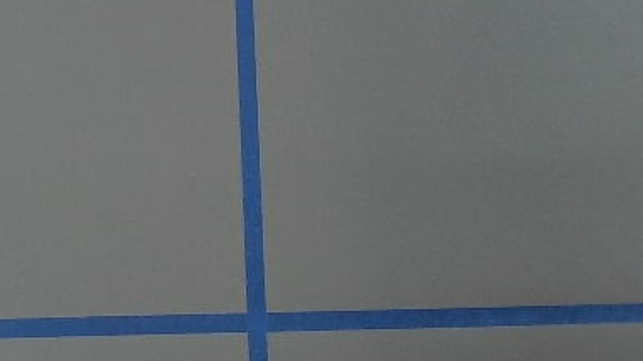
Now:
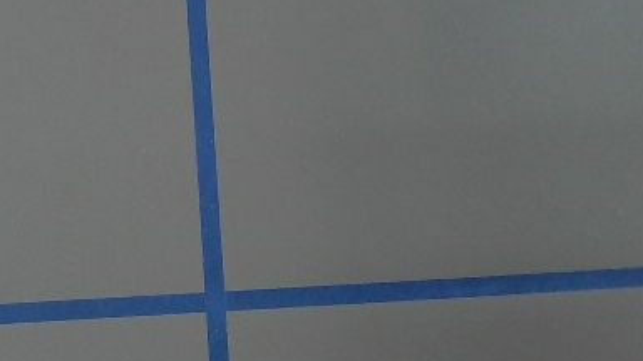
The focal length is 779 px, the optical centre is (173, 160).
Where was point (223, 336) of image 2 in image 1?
[264, 356]
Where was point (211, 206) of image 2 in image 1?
[255, 230]
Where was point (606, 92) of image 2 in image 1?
[641, 131]
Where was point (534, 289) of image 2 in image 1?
[567, 320]
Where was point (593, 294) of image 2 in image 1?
[624, 327]
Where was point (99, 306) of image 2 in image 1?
[146, 323]
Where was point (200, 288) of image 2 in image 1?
[242, 308]
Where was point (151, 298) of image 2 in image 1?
[195, 316]
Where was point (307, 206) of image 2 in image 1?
[347, 233]
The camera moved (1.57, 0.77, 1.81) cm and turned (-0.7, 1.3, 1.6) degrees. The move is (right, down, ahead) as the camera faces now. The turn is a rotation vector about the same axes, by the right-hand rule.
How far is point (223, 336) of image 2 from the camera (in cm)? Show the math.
Match in image 1: (264, 356)
Lens distortion: small
Without the rotation = (264, 356) rotated by (0.7, -1.3, -1.6) degrees = (251, 343)
Parallax in x = 251 - 223 = 28 px
Pixels from centre = 251 - 173 = 78 px
Depth = (focal length × move right - pixels from centre × move ahead) / parallax = (779 × 1.57 - 78 × 1.81) / 28 = (1223.03 - 141.18) / 28 = 1081.85 / 28 = 38.6 cm
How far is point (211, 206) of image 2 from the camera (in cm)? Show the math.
Match in image 1: (255, 230)
Lens distortion: small
Without the rotation = (255, 230) rotated by (0.7, -1.3, -1.6) degrees = (239, 218)
Parallax in x = 239 - 211 = 28 px
Pixels from centre = 239 - 173 = 66 px
Depth = (focal length × move right - pixels from centre × move ahead) / parallax = (779 × 1.57 - 66 × 1.81) / 28 = (1223.03 - 119.46) / 28 = 1103.57 / 28 = 39.4 cm
